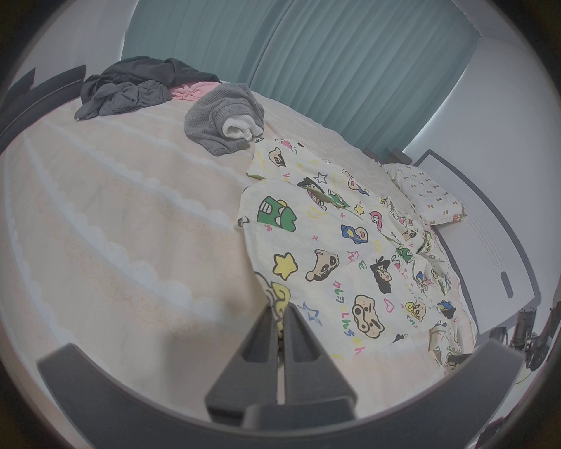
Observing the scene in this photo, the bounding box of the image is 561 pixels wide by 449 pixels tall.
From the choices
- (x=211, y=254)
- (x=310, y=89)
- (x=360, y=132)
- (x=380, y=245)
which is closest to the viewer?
(x=211, y=254)

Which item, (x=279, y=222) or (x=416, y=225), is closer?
(x=279, y=222)

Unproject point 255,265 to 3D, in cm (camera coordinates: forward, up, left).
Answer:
(11.0, -3.0, 1.8)

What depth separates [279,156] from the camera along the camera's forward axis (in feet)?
0.829

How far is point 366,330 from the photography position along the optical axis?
115mm

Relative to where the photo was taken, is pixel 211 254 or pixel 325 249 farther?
pixel 325 249

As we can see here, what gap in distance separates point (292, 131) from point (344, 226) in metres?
0.429

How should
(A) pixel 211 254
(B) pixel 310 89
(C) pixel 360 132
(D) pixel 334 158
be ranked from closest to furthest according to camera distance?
(A) pixel 211 254 < (D) pixel 334 158 < (B) pixel 310 89 < (C) pixel 360 132

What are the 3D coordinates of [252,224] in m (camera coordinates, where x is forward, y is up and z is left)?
(0.131, 0.000, 0.024)

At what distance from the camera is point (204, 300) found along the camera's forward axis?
0.093 meters

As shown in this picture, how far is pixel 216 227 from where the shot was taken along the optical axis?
134mm

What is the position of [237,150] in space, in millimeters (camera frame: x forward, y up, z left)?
(241, 127, 72)

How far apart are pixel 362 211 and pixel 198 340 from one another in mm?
298

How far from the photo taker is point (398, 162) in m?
1.204

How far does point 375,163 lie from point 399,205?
65.6cm

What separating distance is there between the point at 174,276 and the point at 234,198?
103mm

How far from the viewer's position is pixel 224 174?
18.6 cm

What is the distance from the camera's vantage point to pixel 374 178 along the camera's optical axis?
1.983 feet

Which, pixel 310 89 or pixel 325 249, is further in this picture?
pixel 310 89

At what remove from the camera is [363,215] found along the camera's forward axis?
0.258 metres

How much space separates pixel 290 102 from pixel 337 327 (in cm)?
157.7

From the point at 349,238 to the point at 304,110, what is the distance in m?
1.475

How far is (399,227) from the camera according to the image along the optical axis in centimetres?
29.2
